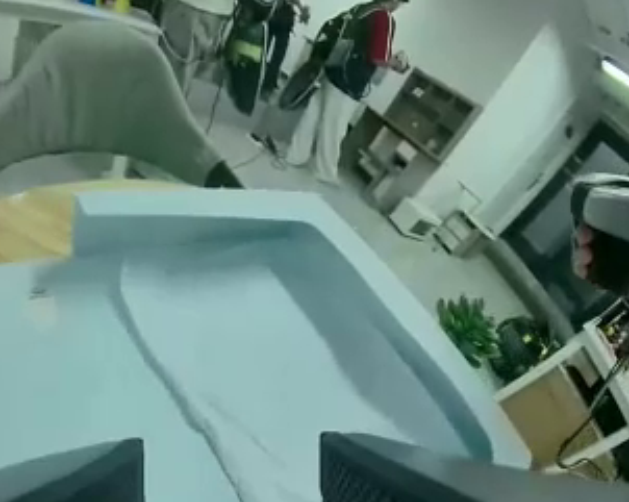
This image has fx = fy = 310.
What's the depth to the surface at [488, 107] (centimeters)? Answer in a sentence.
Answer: Looking through the camera, the surface at [488, 107] is about 287.6 cm away.
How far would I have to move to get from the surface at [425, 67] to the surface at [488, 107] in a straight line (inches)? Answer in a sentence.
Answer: The vector from the surface at [425, 67] to the surface at [488, 107] has a length of 33.5 in.
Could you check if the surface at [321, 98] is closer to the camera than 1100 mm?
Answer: no
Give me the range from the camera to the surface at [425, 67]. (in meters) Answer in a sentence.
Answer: The z-distance from the camera to the surface at [425, 67] is 3.301 m.
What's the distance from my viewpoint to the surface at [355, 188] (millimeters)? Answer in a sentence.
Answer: Measured from the camera, the surface at [355, 188] is 3382 mm away.
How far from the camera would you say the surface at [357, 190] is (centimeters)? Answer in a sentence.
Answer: The z-distance from the camera to the surface at [357, 190] is 339.2 cm.
